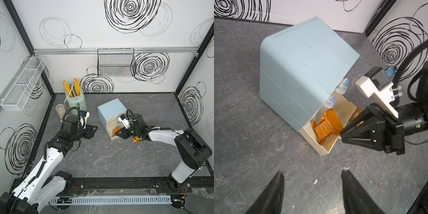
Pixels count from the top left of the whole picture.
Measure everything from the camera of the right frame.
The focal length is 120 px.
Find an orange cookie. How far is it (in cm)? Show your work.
Location: (328, 124)
Endpoints: (314, 132), (339, 119)
Apparent span = sqrt((339 - 314)**2 + (132 - 119)**2) = 28 px
Physical span ~ 7.3 cm
Depth = focal length * physical span / apparent span = 120 * 7.3 / 28 = 31.3 cm
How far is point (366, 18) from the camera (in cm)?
71.8
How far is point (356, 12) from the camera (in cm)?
65.4
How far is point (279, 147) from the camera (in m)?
0.281
